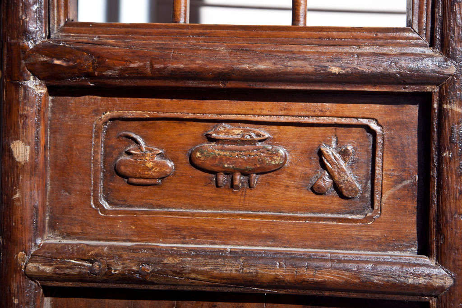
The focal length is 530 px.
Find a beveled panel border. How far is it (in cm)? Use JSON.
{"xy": [234, 215], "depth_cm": 52.9}
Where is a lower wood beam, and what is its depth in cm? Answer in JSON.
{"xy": [235, 268], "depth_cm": 51.4}
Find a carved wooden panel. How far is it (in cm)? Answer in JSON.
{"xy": [242, 202], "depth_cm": 53.1}
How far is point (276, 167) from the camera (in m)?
0.521
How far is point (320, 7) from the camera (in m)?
0.658
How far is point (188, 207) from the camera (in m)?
0.533
